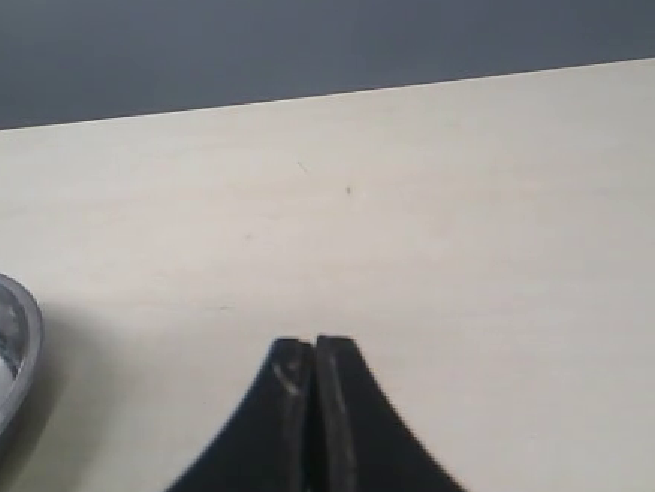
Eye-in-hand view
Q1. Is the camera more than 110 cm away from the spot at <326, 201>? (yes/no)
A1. no

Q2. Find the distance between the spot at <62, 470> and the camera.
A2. Estimated at 34.1 cm.

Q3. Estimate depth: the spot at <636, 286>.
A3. Estimated at 35.3 cm.

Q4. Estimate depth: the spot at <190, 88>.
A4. 79.8 cm.

